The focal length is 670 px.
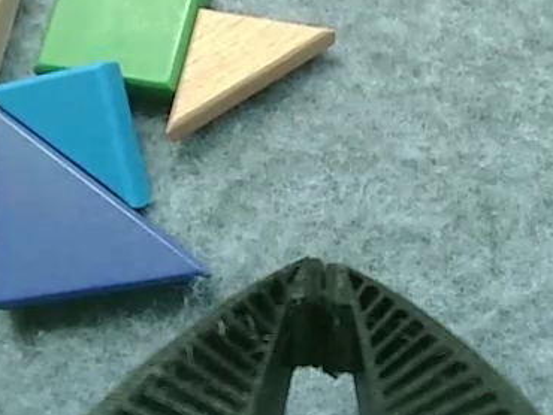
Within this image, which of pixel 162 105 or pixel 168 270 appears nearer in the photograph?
pixel 168 270

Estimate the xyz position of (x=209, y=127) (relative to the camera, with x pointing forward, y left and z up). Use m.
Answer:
(0.171, 0.017, 0.020)

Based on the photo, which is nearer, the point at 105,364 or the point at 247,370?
the point at 247,370

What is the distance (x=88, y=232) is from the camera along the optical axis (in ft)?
0.514

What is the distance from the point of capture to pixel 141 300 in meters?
0.163

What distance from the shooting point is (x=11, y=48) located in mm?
180

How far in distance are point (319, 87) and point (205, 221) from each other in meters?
0.044

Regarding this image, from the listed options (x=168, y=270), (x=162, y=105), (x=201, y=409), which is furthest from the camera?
(x=162, y=105)

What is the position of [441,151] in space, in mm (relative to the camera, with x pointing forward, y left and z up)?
(166, -42, 14)

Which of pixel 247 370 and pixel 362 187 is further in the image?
pixel 362 187

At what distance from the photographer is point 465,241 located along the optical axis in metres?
0.161

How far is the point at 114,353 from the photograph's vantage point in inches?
6.32

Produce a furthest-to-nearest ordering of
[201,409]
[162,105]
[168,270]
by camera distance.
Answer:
[162,105] → [168,270] → [201,409]

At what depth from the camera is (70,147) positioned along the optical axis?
0.530 feet

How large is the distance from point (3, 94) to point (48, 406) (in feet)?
0.232

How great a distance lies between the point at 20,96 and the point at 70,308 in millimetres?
50

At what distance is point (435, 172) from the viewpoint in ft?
0.542

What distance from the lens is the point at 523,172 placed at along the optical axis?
16.4cm

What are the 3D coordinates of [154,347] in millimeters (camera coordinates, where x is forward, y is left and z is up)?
(161, 27, -31)

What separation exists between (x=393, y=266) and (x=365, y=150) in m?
0.030

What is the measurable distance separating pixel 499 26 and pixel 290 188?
0.072m

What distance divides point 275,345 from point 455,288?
2.69 inches

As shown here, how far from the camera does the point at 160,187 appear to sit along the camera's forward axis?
0.169 m
